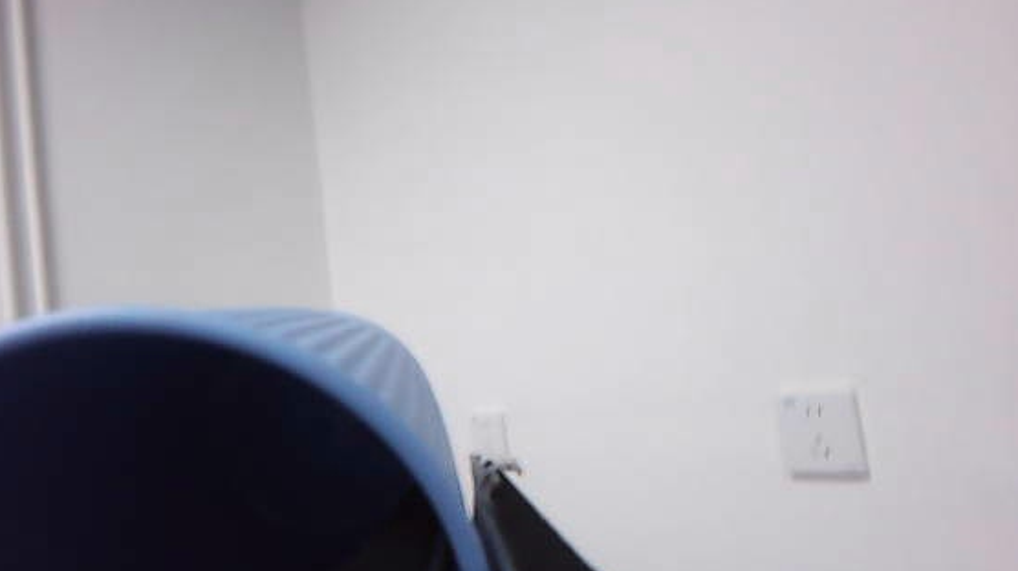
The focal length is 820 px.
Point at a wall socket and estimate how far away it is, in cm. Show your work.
Location: (821, 434)
Edge pixels: (820, 390), (825, 476)
Apparent size = sqrt((825 - 820)^2 + (476 - 390)^2) = 86 px
Physical size: about 9.1 cm
Distance = focal length * physical size / apparent size = 820 * 9.1 / 86 = 86.8 cm
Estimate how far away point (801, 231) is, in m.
0.887
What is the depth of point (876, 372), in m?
0.831
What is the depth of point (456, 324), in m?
1.288
